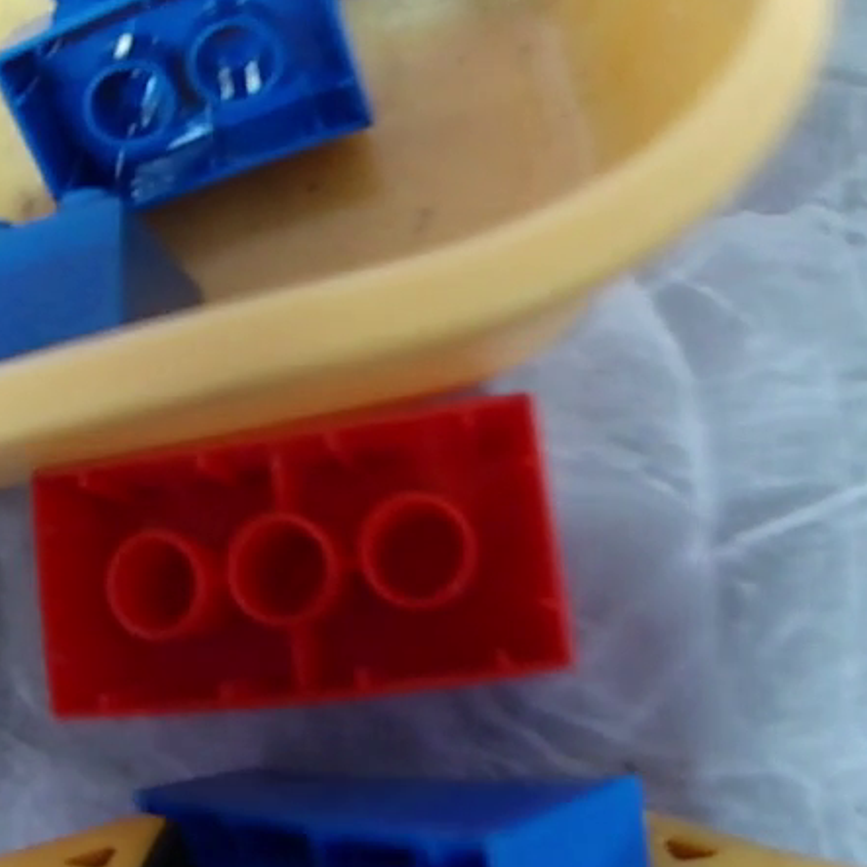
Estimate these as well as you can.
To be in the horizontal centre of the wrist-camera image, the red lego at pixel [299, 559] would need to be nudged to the right.
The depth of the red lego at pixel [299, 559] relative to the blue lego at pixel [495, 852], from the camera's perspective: farther.
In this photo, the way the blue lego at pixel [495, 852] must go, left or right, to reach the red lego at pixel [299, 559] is left.
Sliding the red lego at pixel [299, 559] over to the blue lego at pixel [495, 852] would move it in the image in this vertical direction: down.
